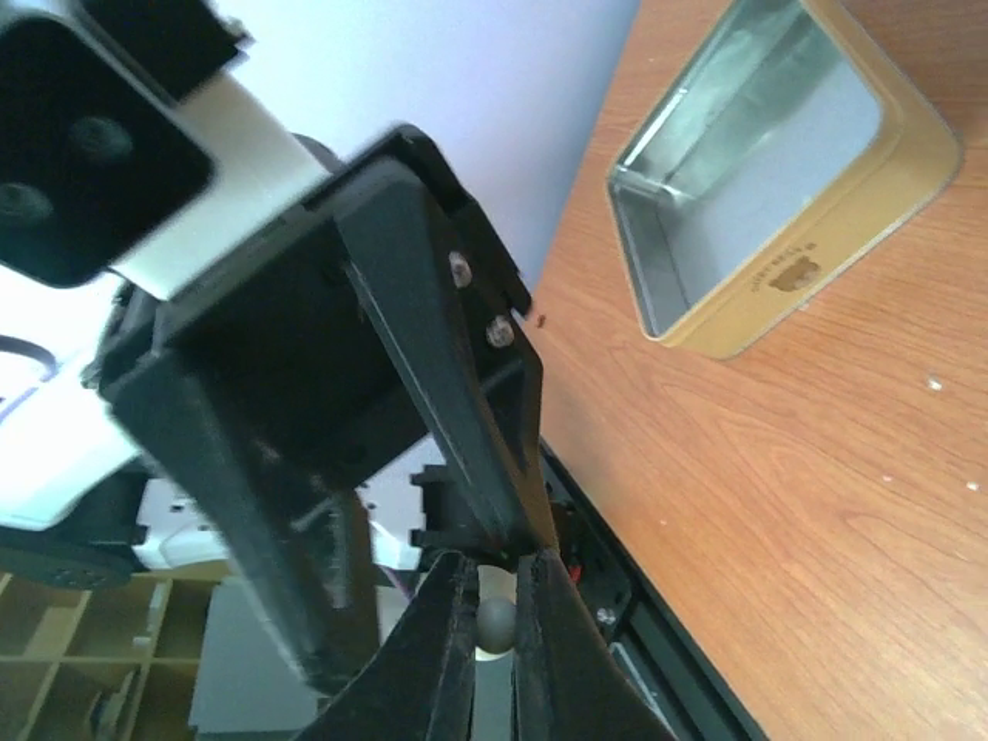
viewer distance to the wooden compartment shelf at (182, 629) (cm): 302.3
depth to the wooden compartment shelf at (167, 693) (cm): 292.8
